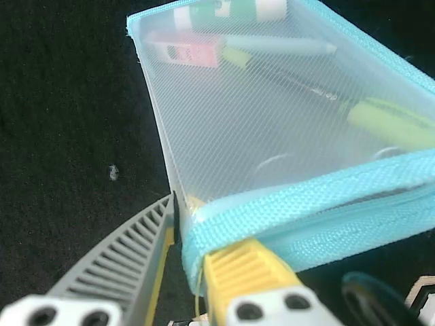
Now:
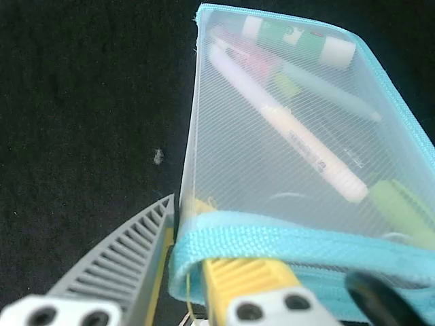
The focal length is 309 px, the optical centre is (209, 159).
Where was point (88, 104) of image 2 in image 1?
[37, 131]
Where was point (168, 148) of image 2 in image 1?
[122, 162]
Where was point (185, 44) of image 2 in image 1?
[122, 58]
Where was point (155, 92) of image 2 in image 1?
[101, 110]
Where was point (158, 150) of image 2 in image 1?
[112, 166]
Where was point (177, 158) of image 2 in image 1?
[133, 171]
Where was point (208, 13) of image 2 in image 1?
[137, 23]
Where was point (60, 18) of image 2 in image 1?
out of view
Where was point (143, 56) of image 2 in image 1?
[82, 76]
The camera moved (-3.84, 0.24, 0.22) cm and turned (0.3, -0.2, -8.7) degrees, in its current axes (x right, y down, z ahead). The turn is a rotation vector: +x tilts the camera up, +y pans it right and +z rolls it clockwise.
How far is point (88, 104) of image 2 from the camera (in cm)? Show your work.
Match in image 1: (37, 131)
Lens distortion: small
Without the rotation = (37, 131) rotated by (-0.3, 0.2, 8.7) degrees = (45, 107)
Parallax in x = 45 - 88 = -43 px
Pixels from centre = 45 - 209 = -164 px
Depth = (focal length · move right - pixels from centre · move ahead) / parallax = (309 · (-3.84) - (-164) · 0.22) / (-43) = (-1186.56 - (-36.08)) / (-43) = -1150.48 / (-43) = 26.8 cm
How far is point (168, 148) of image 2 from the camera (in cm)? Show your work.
Match in image 1: (122, 162)
Lens distortion: small
Without the rotation = (122, 162) rotated by (-0.3, 0.2, 8.7) degrees = (124, 151)
Parallax in x = 124 - 168 = -44 px
Pixels from centre = 124 - 209 = -85 px
Depth = (focal length · move right - pixels from centre · move ahead) / parallax = (309 · (-3.84) - (-85) · 0.22) / (-44) = (-1186.56 - (-18.7)) / (-44) = -1167.86 / (-44) = 26.5 cm
